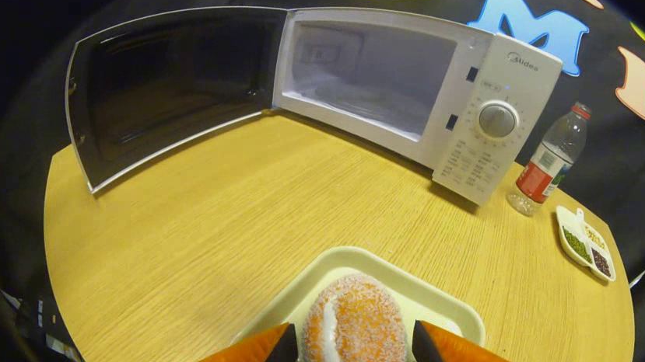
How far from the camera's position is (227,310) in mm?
144

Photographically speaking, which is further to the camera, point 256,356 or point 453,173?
point 453,173

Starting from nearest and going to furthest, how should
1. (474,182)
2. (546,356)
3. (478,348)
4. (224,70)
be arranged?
(478,348) < (546,356) < (474,182) < (224,70)

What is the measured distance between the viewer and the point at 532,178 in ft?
0.90

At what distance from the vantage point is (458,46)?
0.22m

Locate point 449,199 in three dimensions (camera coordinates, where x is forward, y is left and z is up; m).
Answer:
(0.297, -0.165, -0.022)

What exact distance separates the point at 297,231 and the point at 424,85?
0.874 feet

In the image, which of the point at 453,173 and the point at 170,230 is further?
the point at 453,173

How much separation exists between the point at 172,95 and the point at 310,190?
0.24 metres

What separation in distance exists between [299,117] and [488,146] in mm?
317

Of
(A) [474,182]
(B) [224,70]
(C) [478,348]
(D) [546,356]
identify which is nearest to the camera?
(C) [478,348]

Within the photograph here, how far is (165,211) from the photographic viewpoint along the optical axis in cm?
21.5

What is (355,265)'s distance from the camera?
19.0 centimetres

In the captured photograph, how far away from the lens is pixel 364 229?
0.23 m

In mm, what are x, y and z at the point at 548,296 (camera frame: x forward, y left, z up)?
(162, -251, -133)

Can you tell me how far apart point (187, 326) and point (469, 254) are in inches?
10.54

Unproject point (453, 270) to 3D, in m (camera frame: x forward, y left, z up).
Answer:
(0.195, -0.122, -0.092)

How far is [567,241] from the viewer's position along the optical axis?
0.22 metres

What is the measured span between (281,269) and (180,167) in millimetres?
203

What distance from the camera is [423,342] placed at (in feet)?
0.33

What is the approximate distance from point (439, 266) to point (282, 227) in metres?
0.15

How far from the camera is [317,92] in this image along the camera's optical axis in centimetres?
41.0

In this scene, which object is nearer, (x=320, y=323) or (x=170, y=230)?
(x=320, y=323)
